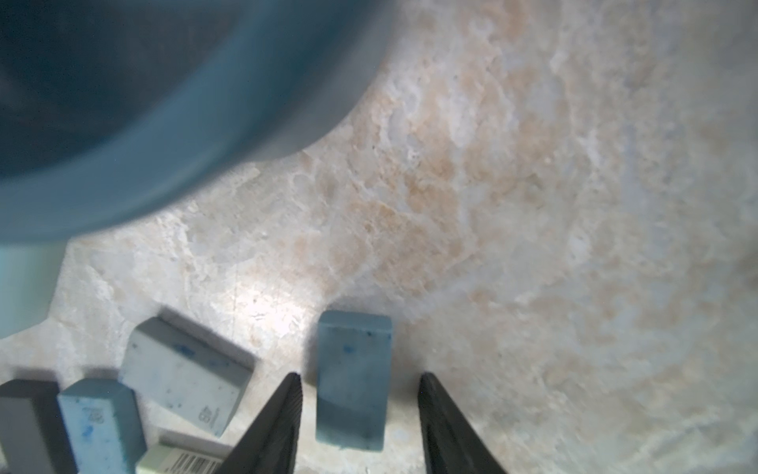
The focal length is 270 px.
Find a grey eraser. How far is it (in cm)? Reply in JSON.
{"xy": [175, 371], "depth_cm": 9.7}
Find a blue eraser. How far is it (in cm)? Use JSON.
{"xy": [98, 403], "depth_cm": 10.4}
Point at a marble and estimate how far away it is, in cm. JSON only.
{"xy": [525, 203], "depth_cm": 8.3}
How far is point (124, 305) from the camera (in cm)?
10.6
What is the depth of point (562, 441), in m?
0.097
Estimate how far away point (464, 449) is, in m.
0.061
